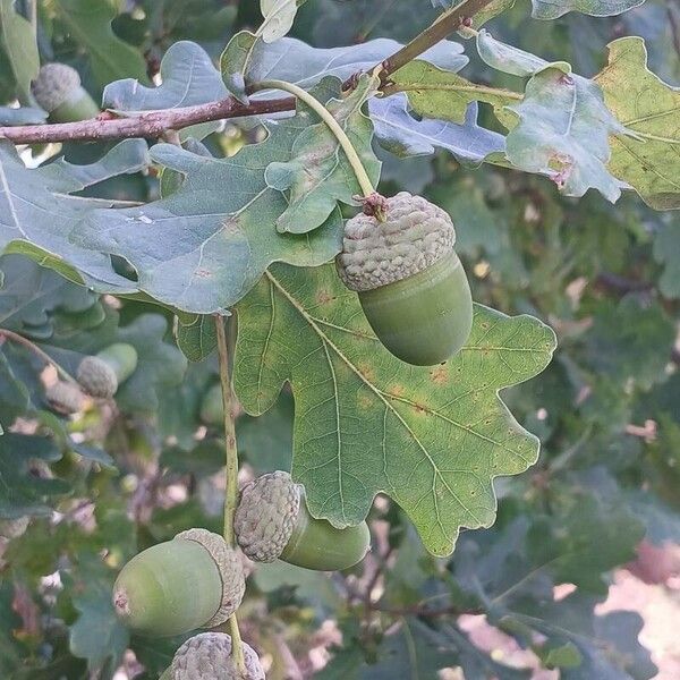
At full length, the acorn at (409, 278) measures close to one inch.
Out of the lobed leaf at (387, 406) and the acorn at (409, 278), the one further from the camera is the lobed leaf.
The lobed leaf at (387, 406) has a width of two inches.
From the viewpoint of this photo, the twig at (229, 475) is ten inches away.
